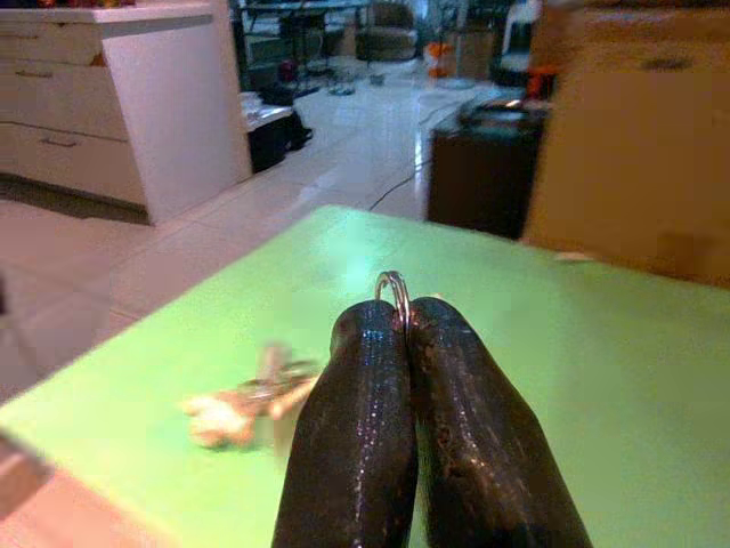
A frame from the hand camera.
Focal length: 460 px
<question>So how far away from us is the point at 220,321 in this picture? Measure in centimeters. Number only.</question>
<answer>42.2</answer>
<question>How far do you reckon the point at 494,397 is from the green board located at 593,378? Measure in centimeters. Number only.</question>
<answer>35.0</answer>
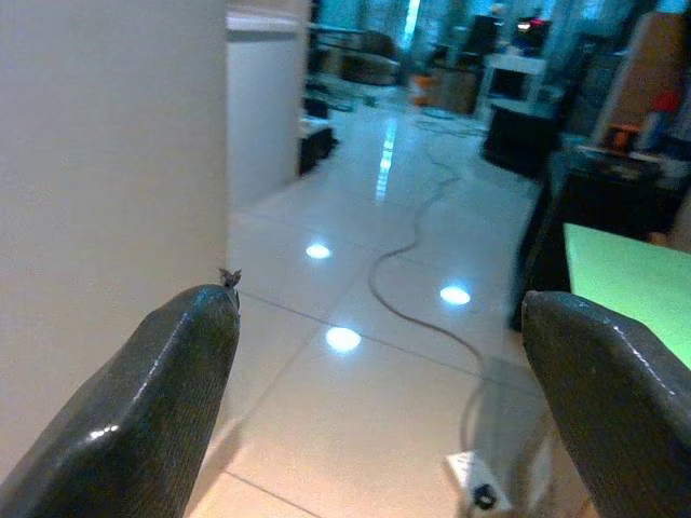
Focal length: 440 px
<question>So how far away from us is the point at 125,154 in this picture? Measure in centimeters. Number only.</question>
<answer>41.4</answer>
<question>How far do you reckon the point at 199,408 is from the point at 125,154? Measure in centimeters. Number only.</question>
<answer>40.7</answer>
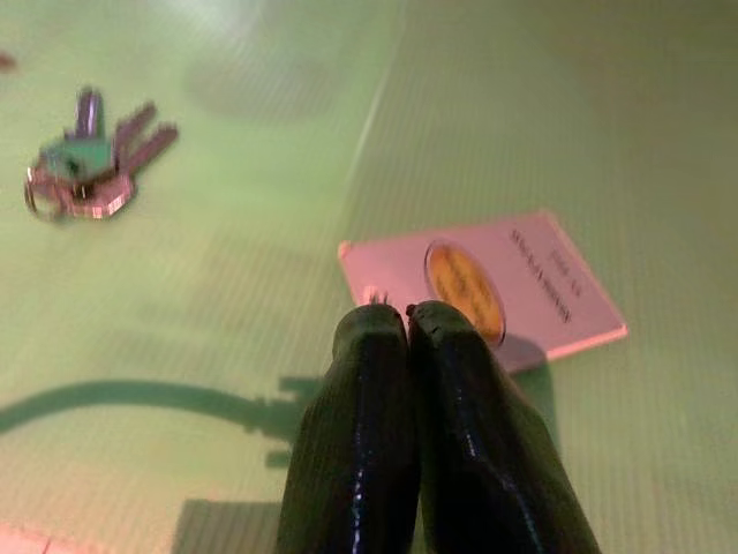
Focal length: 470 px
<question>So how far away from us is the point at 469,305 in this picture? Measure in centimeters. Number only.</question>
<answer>13.4</answer>
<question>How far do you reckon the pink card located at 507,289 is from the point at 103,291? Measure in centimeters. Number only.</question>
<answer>11.4</answer>
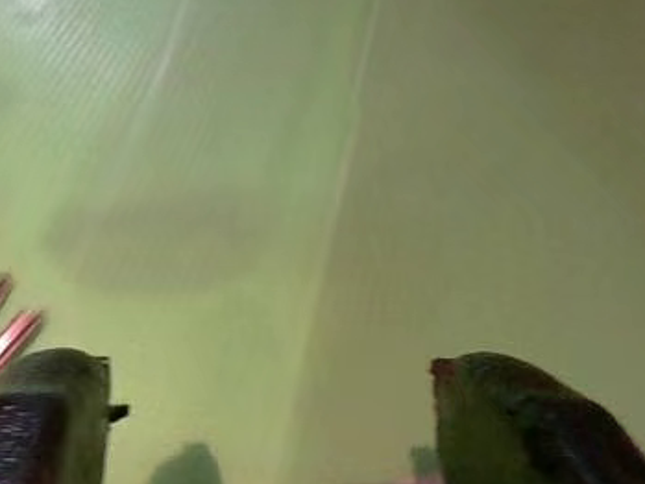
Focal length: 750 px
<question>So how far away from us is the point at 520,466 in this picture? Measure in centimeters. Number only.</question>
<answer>7.9</answer>
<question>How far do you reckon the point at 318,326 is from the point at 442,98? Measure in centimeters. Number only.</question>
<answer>10.5</answer>
